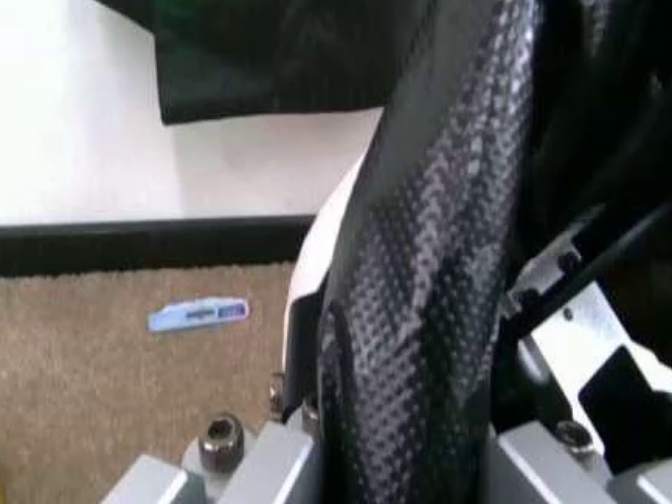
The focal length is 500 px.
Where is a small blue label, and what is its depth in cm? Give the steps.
Location: (199, 317)
Opposite edges: (148, 319), (247, 308)
Size in pixels = sqrt((247 - 148)**2 + (319 - 308)**2) = 100 px
True size ~ 10.8 cm
Depth = focal length * true size / size in pixels = 500 * 10.8 / 100 = 54.0 cm
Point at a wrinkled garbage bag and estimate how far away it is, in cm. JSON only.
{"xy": [430, 326], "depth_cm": 7.7}
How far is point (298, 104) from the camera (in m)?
0.406
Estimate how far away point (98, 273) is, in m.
0.554
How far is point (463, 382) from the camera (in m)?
0.080
